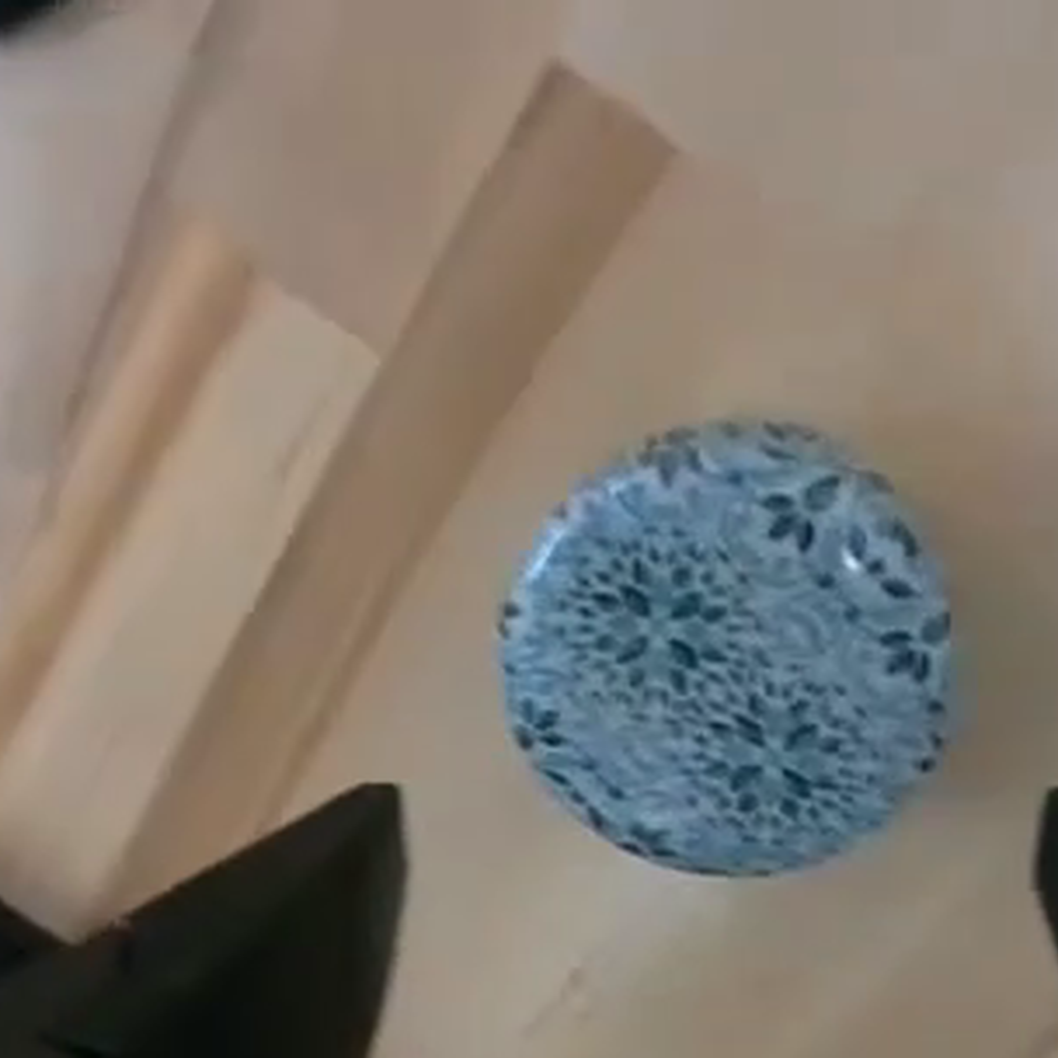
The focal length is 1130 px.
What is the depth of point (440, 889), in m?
0.214
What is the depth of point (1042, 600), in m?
0.176
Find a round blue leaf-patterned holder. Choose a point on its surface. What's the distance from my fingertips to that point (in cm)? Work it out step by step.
Where the fingertips would meet: at (730, 831), depth ≈ 11.0 cm
Round blue leaf-patterned holder: at (729, 603), depth ≈ 14.6 cm
Forward = object depth - fingertip depth = 14.6 - 11.0 = 3.6 cm
Right of the fingertips ≈ 0.3 cm
Down from the fingertips ≈ -2.3 cm
Straight-line distance = sqrt(forward^2 + right^2 + down^2) = sqrt(3.6^2 + 0.3^2 + (-2.3)^2) = 4.3 cm
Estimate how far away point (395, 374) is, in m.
0.184
